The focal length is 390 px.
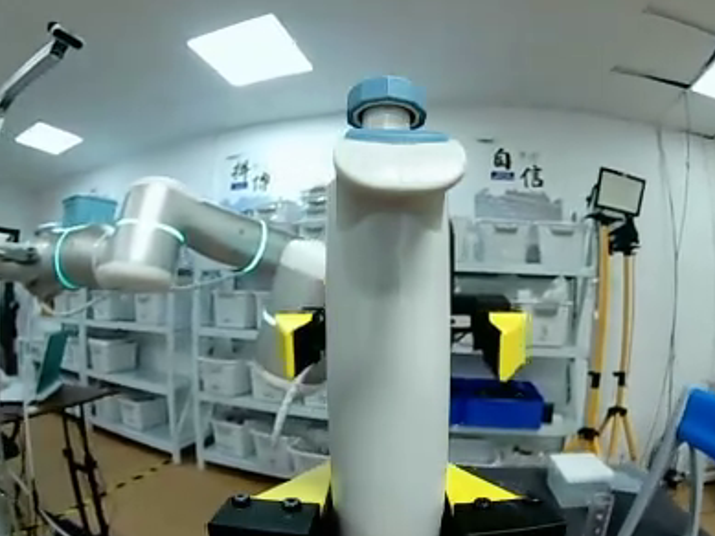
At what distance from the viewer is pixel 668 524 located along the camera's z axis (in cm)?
38.3

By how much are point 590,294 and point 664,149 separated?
4.812 feet

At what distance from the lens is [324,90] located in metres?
2.593

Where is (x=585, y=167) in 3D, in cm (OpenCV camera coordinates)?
(155.3, -75.6, 231.3)

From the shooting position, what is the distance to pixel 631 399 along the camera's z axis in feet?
6.566

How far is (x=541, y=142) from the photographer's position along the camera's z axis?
241.5cm

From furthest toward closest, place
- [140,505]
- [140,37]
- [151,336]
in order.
[151,336] > [140,37] > [140,505]

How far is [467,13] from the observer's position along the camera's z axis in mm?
1661

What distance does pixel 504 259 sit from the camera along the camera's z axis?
191.8 centimetres

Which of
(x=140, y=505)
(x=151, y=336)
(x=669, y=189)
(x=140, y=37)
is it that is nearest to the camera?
(x=140, y=505)

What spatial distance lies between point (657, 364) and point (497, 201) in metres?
1.591

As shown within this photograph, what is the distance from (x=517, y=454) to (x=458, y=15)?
243.3cm

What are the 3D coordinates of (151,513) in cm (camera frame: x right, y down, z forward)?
(-114.5, 124.2, 154.7)

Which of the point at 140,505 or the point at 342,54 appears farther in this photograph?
the point at 342,54

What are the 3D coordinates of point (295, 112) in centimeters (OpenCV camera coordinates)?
(-51.3, -125.9, 293.1)

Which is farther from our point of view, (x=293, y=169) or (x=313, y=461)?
(x=293, y=169)

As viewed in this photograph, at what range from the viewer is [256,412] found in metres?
2.468

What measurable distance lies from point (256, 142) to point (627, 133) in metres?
2.893

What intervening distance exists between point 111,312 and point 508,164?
317.5 centimetres

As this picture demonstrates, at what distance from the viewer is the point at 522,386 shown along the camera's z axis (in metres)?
2.098

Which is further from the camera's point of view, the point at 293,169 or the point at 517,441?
the point at 293,169

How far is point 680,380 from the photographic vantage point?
1913 millimetres

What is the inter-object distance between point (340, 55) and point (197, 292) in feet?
5.706
